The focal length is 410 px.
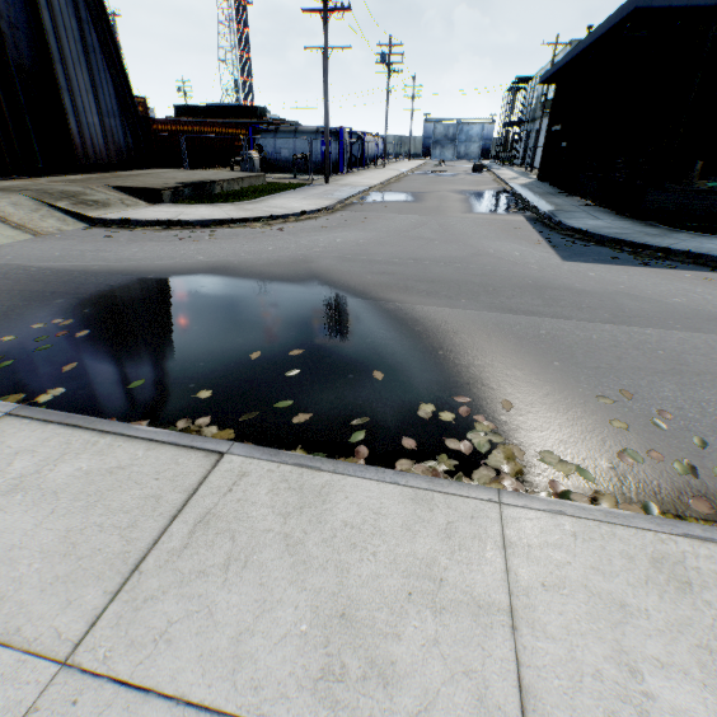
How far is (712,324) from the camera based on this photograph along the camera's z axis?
5.78m

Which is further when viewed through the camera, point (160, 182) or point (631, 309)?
point (160, 182)

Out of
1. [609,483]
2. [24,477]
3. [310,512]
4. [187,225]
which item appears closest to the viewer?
[310,512]

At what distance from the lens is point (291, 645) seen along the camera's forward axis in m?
1.86

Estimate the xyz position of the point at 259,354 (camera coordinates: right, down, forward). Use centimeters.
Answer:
(-113, -6, 466)

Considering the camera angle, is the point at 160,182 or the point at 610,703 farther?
the point at 160,182

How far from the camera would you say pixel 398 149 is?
229 feet

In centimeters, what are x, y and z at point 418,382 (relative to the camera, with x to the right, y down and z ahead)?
(63, 23, 422)

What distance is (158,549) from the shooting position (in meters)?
2.25

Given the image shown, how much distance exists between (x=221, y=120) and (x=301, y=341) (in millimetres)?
42909

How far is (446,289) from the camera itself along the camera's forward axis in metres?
6.92

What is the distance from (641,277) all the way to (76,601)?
370 inches

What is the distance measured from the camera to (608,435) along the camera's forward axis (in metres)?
3.52

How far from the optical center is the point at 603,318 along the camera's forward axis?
590 cm

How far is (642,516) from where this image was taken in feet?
8.25

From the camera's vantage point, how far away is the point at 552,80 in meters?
24.0

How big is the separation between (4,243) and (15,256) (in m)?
1.42

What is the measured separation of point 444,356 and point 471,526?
2547 millimetres

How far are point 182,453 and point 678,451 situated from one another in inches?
153

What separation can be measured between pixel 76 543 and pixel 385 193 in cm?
1996

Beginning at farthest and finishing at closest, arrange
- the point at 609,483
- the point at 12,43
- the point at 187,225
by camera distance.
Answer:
1. the point at 12,43
2. the point at 187,225
3. the point at 609,483

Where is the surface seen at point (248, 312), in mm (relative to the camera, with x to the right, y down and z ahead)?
(-1568, -677, 5792)

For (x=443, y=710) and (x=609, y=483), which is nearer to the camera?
(x=443, y=710)
